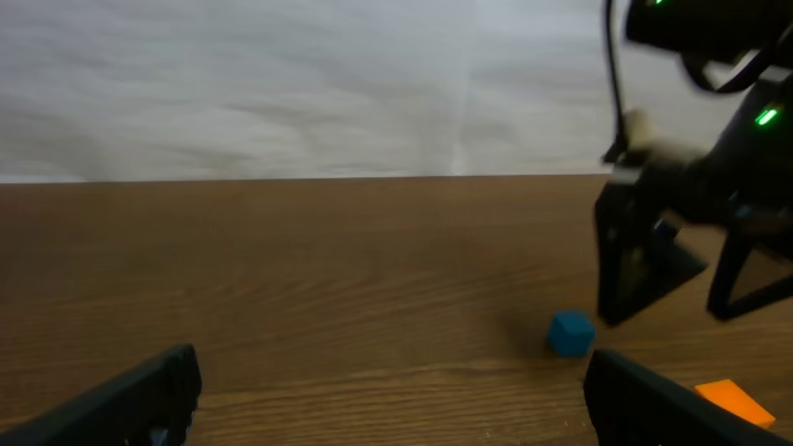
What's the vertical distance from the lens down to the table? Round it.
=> 26 cm
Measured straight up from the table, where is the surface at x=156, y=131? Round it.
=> 8 cm
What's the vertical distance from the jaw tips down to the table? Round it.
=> 18 cm
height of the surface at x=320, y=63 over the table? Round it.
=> 17 cm
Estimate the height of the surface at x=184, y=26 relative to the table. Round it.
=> 21 cm
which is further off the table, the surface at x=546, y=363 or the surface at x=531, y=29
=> the surface at x=531, y=29
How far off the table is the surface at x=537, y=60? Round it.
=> 19 cm
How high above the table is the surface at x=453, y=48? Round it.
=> 20 cm
